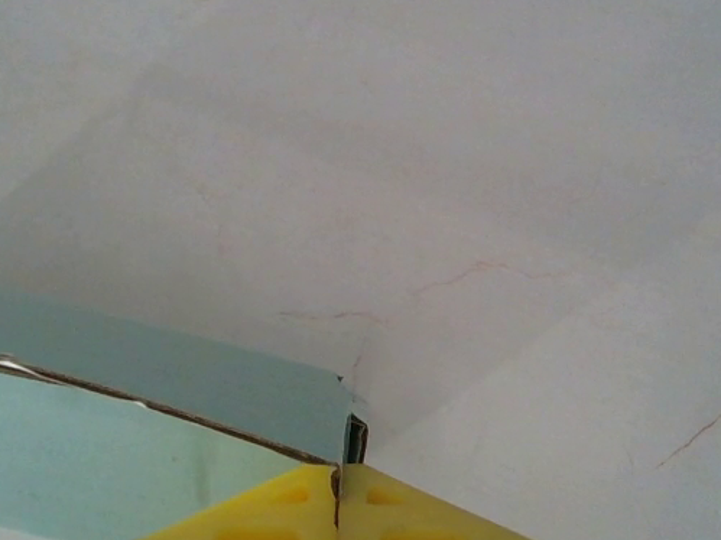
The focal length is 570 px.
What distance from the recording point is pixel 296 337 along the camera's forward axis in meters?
0.229

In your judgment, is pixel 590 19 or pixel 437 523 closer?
pixel 437 523

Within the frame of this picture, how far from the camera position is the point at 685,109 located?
23.9cm

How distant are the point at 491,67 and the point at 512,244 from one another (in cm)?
7.6

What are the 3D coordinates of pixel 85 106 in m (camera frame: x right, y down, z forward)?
(-0.121, -0.072, 0.245)

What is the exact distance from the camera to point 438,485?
221 mm

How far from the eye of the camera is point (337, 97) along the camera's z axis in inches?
9.55

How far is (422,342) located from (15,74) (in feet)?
0.705

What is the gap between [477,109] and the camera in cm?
24.1

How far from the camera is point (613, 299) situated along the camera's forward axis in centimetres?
22.9

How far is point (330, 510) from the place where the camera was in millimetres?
73

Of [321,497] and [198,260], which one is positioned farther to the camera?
[198,260]

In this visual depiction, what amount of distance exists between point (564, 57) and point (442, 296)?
0.369 feet

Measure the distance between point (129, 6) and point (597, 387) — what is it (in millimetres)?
256

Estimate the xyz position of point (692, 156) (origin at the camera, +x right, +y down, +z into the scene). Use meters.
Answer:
(0.134, -0.045, 0.236)

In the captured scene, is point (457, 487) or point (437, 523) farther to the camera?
point (457, 487)

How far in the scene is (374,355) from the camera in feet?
0.747

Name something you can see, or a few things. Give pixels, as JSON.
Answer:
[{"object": "paper box", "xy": [45, 438]}]
